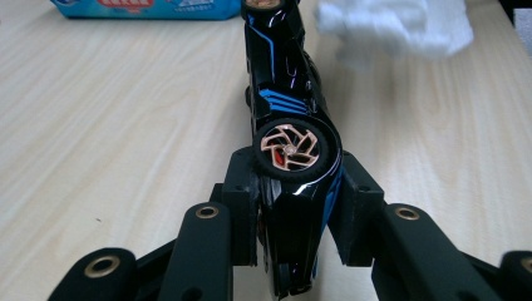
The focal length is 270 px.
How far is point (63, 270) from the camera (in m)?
0.128
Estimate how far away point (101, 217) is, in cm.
14.3
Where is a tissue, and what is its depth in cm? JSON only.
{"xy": [418, 28], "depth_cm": 11.5}
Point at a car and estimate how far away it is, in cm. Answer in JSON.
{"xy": [304, 126], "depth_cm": 8.5}
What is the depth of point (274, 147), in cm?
8.1
